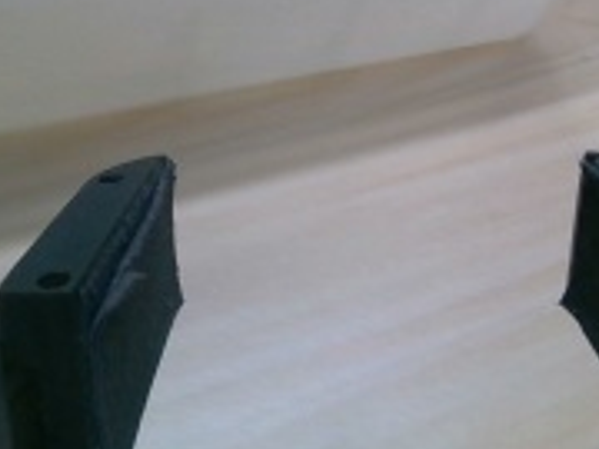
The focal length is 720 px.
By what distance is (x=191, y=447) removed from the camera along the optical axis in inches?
7.00

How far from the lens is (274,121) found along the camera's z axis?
23.8cm

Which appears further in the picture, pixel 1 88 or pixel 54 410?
pixel 1 88

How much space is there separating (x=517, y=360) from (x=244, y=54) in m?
0.122

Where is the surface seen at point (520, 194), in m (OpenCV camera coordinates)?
(0.076, -0.011, 0.249)

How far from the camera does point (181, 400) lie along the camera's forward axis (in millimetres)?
183

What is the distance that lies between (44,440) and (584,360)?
0.182 m

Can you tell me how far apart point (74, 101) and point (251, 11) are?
5.7 cm

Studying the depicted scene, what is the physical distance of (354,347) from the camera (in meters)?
0.202

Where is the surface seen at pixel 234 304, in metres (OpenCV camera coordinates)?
(-0.018, 0.021, 0.200)

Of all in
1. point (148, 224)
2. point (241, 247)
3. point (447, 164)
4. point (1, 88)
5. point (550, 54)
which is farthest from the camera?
point (550, 54)

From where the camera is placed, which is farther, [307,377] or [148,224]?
[307,377]

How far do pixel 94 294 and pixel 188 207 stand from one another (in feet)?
0.461

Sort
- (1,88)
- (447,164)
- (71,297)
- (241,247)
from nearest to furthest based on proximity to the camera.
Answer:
(71,297) < (1,88) < (241,247) < (447,164)

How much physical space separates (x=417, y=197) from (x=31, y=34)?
127mm

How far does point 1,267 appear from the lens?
18.9cm

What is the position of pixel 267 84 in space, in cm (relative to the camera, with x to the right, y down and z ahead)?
(-1.1, -4.7, 24.1)

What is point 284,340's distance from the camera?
198mm

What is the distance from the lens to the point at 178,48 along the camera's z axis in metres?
0.204

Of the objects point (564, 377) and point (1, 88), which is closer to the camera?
point (1, 88)

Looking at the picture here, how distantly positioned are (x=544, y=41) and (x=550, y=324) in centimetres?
13.7

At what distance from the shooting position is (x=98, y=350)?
73 millimetres

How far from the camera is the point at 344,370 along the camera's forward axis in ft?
0.647
